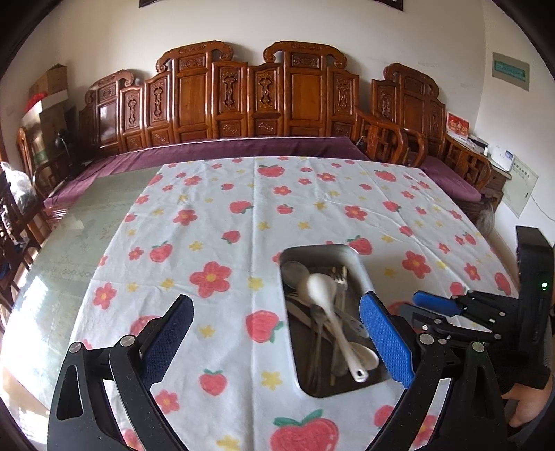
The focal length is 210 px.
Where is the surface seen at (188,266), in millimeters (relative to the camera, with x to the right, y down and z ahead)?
(-154, 53, 348)

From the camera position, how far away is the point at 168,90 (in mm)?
1005

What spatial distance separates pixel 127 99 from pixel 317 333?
1.70 meters

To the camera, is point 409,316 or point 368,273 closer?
point 409,316

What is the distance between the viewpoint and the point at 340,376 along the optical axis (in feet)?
0.67

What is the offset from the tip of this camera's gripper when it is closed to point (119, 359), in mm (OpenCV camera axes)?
(-60, 12, -76)

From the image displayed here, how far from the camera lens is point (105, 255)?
0.35 m

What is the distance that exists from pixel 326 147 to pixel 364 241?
0.83 metres

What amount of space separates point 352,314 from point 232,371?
7.43 inches

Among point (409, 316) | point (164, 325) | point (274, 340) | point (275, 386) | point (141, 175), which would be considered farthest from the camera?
point (141, 175)

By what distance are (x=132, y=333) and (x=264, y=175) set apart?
1.650ft

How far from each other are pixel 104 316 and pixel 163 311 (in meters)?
0.12

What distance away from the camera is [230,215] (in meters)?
0.45

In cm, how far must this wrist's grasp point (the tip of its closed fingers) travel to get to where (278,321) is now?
17.5

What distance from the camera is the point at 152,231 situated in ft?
1.34

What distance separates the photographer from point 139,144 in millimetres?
1152

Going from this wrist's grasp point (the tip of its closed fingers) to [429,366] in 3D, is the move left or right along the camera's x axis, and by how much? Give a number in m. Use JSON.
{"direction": "right", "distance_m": 0.055}

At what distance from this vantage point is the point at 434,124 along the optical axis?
3.751ft

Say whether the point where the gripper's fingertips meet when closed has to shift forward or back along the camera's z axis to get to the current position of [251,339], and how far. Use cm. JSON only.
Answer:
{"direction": "forward", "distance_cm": 13.0}

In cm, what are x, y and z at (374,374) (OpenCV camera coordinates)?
(12.8, 18.3, 21.7)

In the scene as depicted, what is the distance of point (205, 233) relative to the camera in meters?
0.41

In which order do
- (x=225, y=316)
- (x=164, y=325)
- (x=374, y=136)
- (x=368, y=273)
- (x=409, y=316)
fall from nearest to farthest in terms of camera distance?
1. (x=164, y=325)
2. (x=409, y=316)
3. (x=225, y=316)
4. (x=368, y=273)
5. (x=374, y=136)

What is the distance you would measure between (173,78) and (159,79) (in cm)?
10.8

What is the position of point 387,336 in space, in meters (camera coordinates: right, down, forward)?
(0.051, 0.046, 0.081)

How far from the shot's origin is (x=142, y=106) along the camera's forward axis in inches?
40.45

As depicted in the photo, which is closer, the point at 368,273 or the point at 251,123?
the point at 368,273

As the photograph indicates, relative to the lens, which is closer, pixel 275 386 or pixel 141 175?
pixel 275 386
